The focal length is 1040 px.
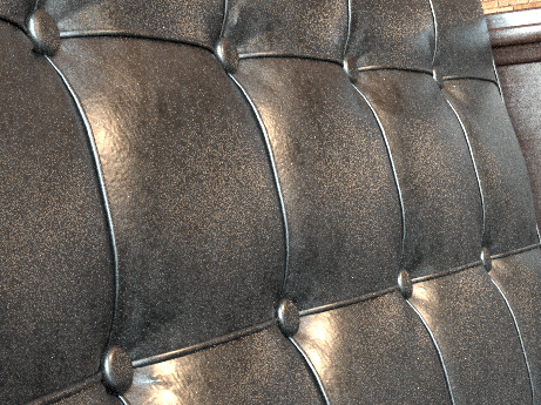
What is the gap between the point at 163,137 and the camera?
56cm

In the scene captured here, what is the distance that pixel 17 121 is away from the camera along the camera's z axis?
46cm

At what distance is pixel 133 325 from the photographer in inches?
20.7

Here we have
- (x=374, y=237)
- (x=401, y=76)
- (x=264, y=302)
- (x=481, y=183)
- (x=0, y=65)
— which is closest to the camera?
(x=0, y=65)

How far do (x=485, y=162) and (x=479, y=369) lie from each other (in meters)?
0.22

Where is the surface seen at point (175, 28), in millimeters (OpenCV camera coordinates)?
(-56, -103, 610)

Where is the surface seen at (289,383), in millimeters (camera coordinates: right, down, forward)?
(11, 105, 617)

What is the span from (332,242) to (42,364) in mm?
296

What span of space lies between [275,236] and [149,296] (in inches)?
5.2

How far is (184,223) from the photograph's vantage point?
558 mm

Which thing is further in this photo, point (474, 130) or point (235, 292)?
point (474, 130)

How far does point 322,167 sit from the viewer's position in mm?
705

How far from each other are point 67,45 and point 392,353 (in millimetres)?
324

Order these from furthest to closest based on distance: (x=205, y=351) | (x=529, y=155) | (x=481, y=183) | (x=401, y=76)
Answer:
(x=529, y=155)
(x=481, y=183)
(x=401, y=76)
(x=205, y=351)

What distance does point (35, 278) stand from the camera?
442 mm

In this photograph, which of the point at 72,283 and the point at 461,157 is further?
the point at 461,157

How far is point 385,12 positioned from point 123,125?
391mm

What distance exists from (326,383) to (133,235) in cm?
20

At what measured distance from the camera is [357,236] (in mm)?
725

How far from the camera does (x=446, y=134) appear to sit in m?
0.91

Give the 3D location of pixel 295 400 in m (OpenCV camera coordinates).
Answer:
(0.01, 0.12, 0.62)

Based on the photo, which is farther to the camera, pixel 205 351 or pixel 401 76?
pixel 401 76

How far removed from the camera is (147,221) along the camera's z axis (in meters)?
0.53
